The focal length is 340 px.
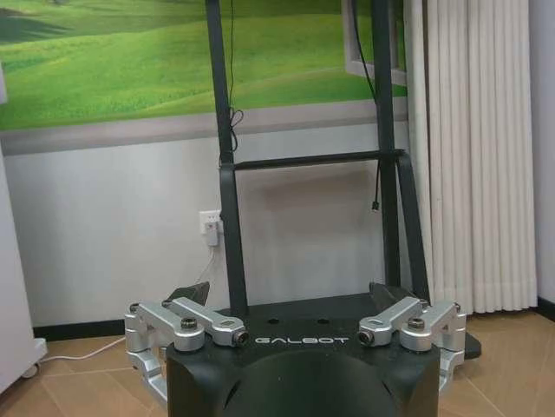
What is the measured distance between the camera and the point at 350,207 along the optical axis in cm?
124.1

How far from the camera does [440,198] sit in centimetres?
109.5

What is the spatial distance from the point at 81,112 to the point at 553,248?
163.6 cm

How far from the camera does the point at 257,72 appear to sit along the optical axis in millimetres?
1175

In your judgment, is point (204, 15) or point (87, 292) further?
point (87, 292)

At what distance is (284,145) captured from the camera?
1.208m

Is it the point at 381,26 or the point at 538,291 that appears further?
the point at 538,291

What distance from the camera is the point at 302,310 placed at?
44.84 inches

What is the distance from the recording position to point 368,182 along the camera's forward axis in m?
1.232

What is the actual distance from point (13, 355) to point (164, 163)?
70.5cm

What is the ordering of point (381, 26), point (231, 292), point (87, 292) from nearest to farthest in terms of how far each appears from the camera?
point (231, 292)
point (381, 26)
point (87, 292)

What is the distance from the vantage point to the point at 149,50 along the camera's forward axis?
3.786 ft

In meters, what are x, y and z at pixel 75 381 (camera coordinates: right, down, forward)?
(-0.582, 0.501, 0.993)

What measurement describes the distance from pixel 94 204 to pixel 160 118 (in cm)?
39.0

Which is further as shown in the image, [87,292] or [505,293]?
[87,292]

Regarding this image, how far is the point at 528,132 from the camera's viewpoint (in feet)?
3.536

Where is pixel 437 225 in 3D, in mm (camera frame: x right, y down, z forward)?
(538, 46, 1106)

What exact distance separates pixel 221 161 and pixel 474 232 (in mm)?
858

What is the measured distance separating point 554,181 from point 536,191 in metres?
0.067

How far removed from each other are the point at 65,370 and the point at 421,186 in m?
1.274

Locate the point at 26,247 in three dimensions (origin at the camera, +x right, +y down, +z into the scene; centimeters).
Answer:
(-88.9, 12.8, 121.7)

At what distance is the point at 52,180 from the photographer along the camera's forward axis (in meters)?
1.194

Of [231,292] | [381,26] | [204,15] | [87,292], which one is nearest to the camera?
[231,292]
